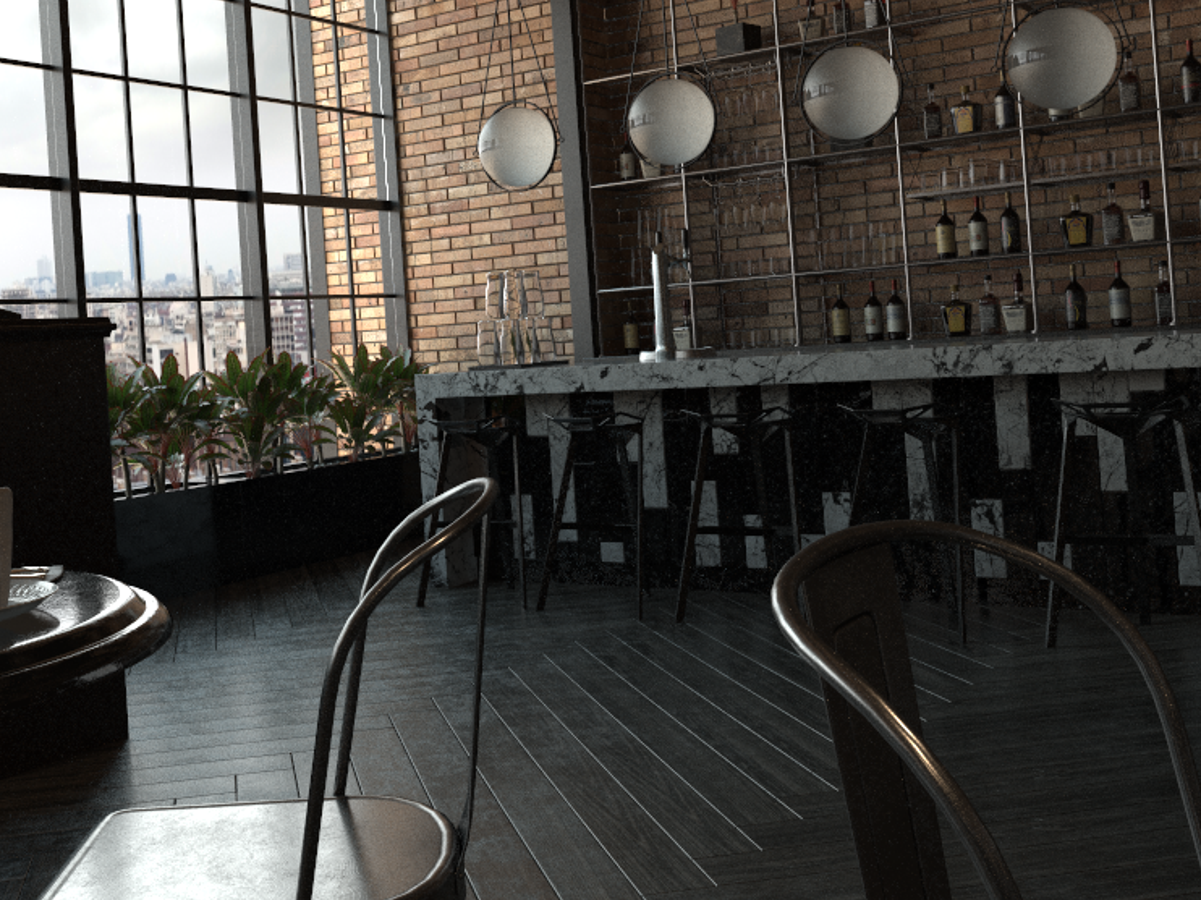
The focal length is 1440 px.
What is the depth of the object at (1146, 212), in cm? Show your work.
Edges: (1142, 179), (1149, 242)
Real size ≈ 27.9 cm
Size in the image = sqrt((1149 - 1142)^2 + (242 - 179)^2) = 63 px
Depth = focal length * real size / size in the image = 1440 * 27.9 / 63 = 637.7 cm
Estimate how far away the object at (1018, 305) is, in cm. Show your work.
Edges: (1015, 271), (1022, 333)
Real size ≈ 28.9 cm
Size in the image = sqrt((1022 - 1015)^2 + (333 - 271)^2) = 62 px
Depth = focal length * real size / size in the image = 1440 * 28.9 / 62 = 671.2 cm
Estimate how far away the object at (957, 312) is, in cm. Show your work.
Edges: (956, 281), (956, 336)
Real size ≈ 26.6 cm
Size in the image = 336 - 281 = 55 px
Depth = focal length * real size / size in the image = 1440 * 26.6 / 55 = 696.4 cm
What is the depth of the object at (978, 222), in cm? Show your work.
Edges: (975, 196), (980, 256)
Real size ≈ 28.7 cm
Size in the image = sqrt((980 - 975)^2 + (256 - 196)^2) = 60 px
Depth = focal length * real size / size in the image = 1440 * 28.7 / 60 = 688.8 cm
